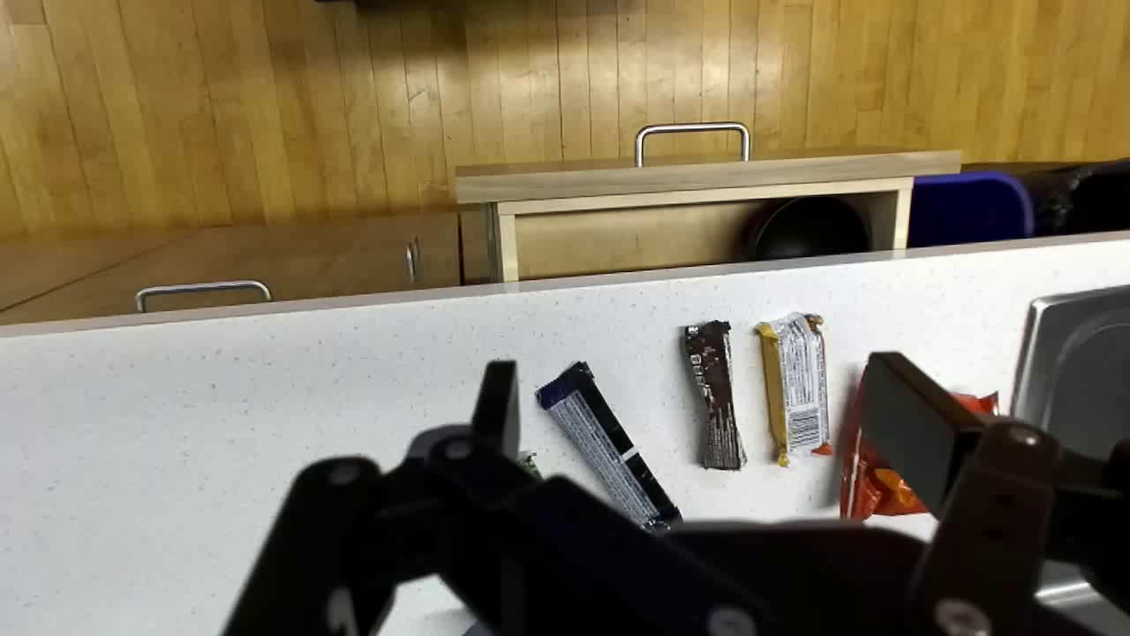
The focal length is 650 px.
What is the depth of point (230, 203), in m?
1.24
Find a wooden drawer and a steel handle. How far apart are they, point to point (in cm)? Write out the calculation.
Wooden drawer: at (342, 259), depth ≈ 82.0 cm
Steel handle: at (190, 288), depth ≈ 53.5 cm
Difference across the image ≈ 5.7 cm
Depth difference = 82.0 - 53.5 = 28.5 cm
Straight-line distance = √(difference across the image² + depth difference²) = √(5.7² + 28.5²) = 29.1 cm
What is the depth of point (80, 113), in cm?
117.2
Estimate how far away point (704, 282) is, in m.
0.49
